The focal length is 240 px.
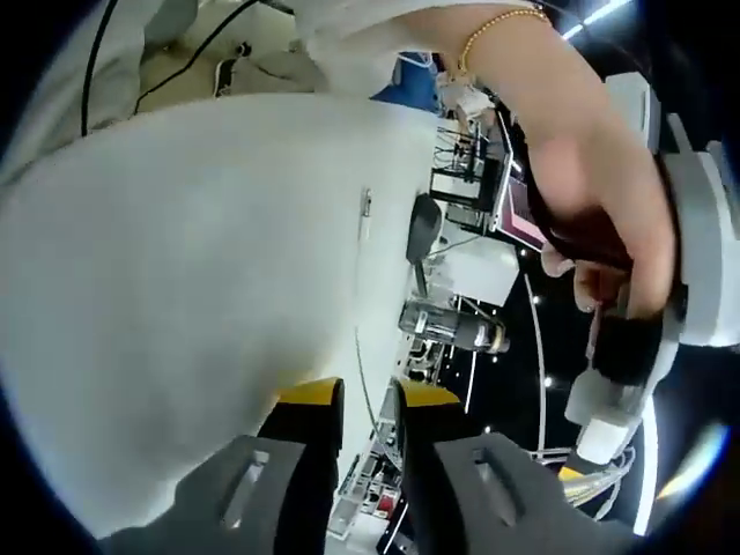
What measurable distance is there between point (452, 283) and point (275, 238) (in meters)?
4.414

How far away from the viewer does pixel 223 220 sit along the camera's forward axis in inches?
2.39

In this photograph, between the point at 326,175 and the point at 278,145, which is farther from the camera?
the point at 326,175

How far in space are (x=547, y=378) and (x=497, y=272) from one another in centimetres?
240.0

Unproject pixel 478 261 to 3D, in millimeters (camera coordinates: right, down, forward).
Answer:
(2060, -264, 4287)

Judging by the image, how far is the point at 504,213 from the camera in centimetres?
68.2

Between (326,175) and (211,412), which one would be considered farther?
(326,175)

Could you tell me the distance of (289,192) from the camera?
0.285ft

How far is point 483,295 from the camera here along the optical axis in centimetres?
456.9

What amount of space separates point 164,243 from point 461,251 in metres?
4.700

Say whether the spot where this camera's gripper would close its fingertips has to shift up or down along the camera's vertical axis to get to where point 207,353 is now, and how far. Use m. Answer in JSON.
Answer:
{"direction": "up", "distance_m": 0.030}

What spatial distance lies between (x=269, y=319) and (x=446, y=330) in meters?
0.423

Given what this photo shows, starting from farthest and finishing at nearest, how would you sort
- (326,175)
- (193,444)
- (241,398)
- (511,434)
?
1. (511,434)
2. (326,175)
3. (241,398)
4. (193,444)

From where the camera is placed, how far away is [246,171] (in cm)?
6.3

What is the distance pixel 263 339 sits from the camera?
0.094 meters

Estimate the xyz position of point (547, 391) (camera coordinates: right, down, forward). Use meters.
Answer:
(2.296, 1.487, 2.252)

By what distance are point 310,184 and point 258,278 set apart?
0.046m

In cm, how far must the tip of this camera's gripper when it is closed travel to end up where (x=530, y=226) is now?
79.6

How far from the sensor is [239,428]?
0.280 feet

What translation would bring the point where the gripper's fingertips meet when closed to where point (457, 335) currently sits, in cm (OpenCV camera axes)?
(16.4, 6.4, 32.4)

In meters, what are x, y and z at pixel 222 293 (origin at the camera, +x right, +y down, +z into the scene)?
(-0.046, 0.005, 0.067)

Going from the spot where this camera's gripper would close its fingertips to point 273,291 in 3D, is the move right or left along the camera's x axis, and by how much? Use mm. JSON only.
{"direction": "left", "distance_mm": 50}

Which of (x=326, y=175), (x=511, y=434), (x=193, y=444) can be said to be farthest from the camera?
(x=511, y=434)

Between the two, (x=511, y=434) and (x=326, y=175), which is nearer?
(x=326, y=175)

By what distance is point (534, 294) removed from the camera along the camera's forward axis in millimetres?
3440

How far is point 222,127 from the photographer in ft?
0.157
